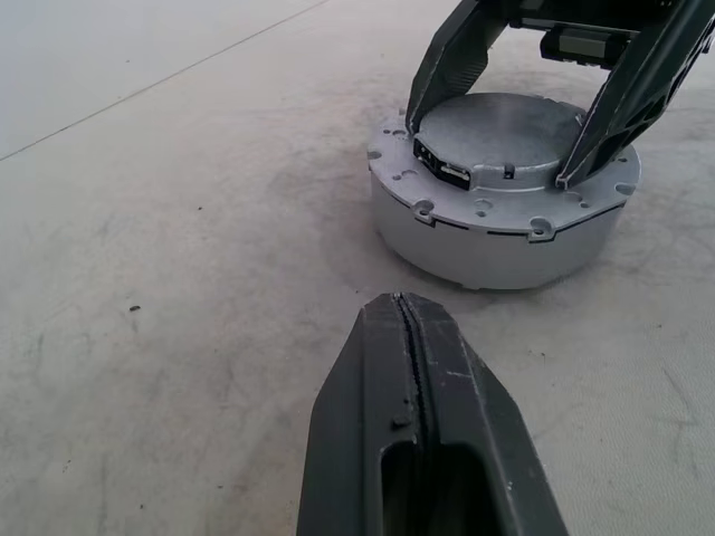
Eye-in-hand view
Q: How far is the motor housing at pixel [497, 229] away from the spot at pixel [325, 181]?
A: ~0.093 m
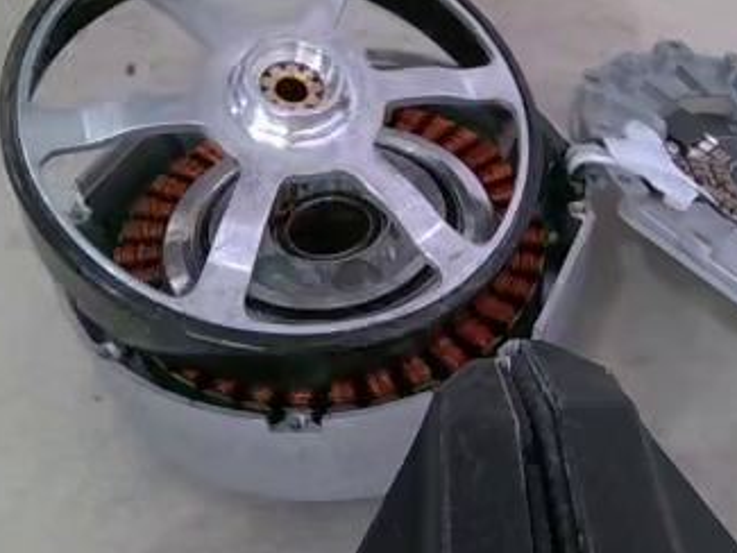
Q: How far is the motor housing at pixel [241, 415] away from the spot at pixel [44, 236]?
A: ~0.035 m
